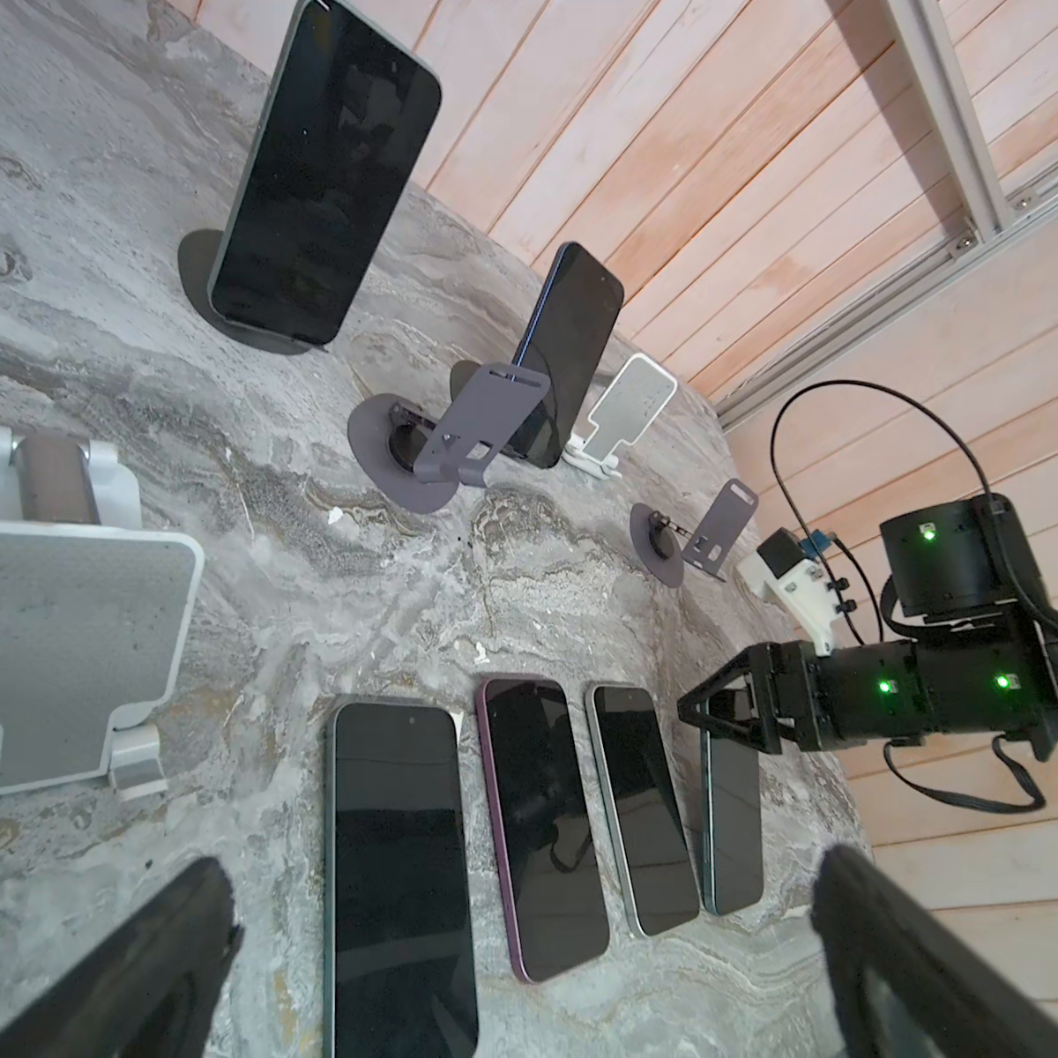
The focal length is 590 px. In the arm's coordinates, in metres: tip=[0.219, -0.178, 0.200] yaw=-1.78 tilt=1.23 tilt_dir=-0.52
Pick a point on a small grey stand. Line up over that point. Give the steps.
Small grey stand: pixel (394, 438)
Where the gripper would land: (161, 970)
Gap right in the image ≈ 0.049 m
Gap up in the image ≈ 0.274 m
Image right, in the arm's axes = (cos(yaw), sin(yaw)) = (cos(-1.78), sin(-1.78)) = (-0.208, -0.978)
Image up, in the arm's axes = (-sin(yaw), cos(yaw)) = (0.978, -0.208)
Move = gap right × image right + gap up × image up = 0.049 × (-0.208, -0.978) + 0.274 × (0.978, -0.208) = (0.258, -0.105) m
New position = tip + move = (0.219, -0.178) + (0.258, -0.105) = (0.477, -0.283) m
Distance to move = √(0.258² + (-0.105)²) = 0.279 m
Lined up already (within 0.02 m)? 0.279 ≥ 0.02, so no
